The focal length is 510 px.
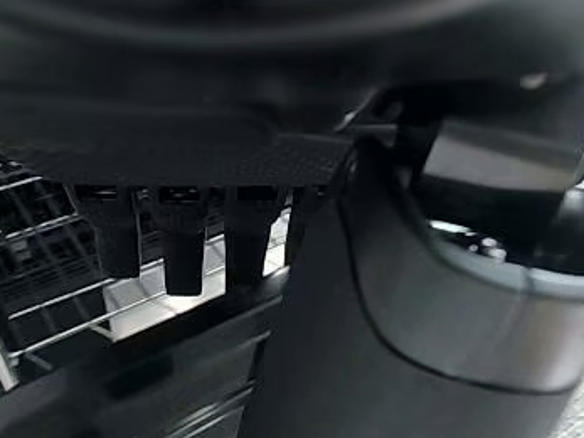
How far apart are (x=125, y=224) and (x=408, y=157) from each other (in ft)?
0.284

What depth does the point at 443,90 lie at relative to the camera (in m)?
0.061

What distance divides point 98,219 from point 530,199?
0.099 meters

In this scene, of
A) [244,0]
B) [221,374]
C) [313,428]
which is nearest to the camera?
[244,0]

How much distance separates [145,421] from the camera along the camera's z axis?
0.133m

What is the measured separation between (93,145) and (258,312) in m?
0.083

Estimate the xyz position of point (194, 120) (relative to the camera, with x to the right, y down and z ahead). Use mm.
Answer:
(-12, -12, 61)

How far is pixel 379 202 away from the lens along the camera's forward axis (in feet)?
0.212

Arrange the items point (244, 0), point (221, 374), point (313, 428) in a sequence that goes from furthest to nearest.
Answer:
point (221, 374) → point (313, 428) → point (244, 0)

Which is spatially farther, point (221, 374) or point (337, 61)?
point (221, 374)

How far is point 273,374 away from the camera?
7.8 cm

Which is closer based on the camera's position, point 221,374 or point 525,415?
point 525,415

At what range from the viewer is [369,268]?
0.064 m

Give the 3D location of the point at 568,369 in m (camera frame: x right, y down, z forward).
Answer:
(0.032, 0.018, 0.064)

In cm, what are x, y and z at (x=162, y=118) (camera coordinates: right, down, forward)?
(-1.5, -1.2, 6.0)

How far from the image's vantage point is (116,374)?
0.410 feet

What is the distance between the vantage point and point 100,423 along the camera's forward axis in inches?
4.83

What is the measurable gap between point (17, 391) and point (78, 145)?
0.287 feet

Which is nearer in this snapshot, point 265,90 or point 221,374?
point 265,90

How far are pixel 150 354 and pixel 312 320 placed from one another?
0.076m

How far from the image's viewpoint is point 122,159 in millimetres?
78

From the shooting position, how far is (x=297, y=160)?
82 mm
